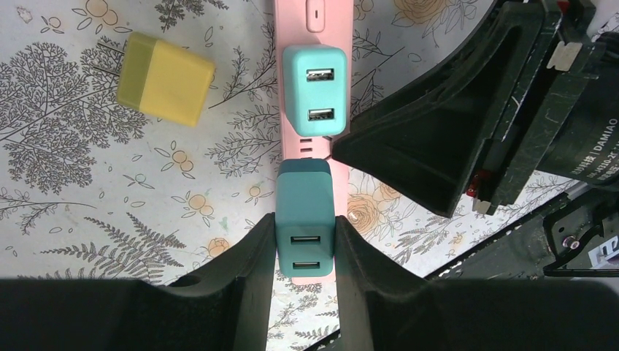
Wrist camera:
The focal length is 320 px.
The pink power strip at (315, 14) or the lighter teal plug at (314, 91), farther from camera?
I'd go with the pink power strip.
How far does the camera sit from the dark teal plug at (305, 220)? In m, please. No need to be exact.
The depth is 0.13 metres.
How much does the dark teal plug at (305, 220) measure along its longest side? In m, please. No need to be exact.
I'd say 0.05 metres.
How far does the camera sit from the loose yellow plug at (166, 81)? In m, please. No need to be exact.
0.17 metres from the camera.
